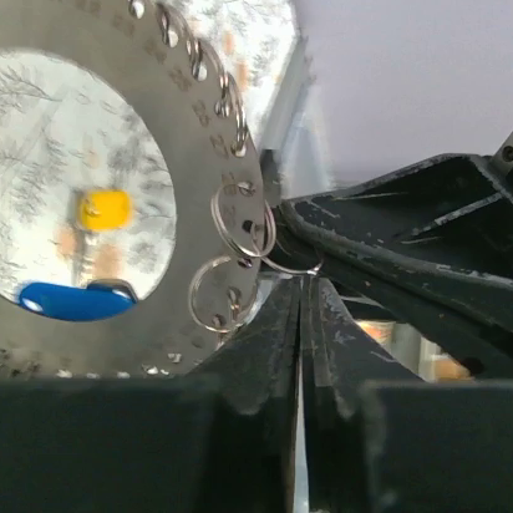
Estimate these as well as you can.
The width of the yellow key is 2.3 centimetres.
